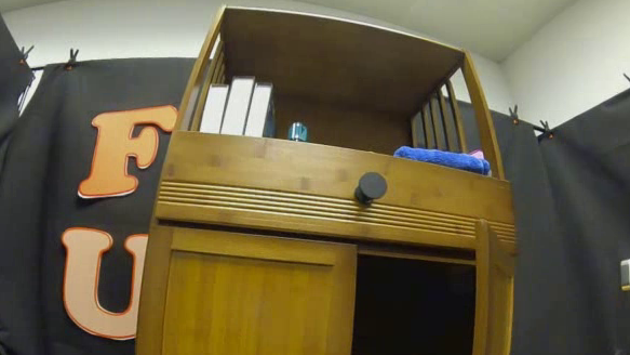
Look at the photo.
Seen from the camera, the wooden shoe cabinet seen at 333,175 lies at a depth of 0.486 metres.
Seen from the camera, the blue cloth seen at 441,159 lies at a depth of 0.563 metres.
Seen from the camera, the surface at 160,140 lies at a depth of 0.844 metres.
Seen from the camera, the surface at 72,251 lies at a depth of 0.691 metres.
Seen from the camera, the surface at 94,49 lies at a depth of 1.418 metres.
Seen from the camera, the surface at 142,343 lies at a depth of 0.334 metres.
